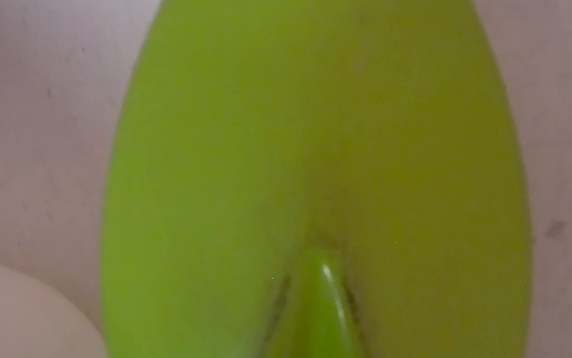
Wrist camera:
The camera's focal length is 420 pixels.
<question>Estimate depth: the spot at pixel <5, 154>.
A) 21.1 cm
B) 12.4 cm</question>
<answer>B</answer>
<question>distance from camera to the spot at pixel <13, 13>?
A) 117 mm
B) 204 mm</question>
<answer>A</answer>
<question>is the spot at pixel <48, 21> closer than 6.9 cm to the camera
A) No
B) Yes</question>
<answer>A</answer>
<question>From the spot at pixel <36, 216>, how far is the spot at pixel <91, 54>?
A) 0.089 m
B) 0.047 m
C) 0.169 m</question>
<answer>B</answer>
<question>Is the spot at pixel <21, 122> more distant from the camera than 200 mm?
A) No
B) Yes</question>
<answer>A</answer>
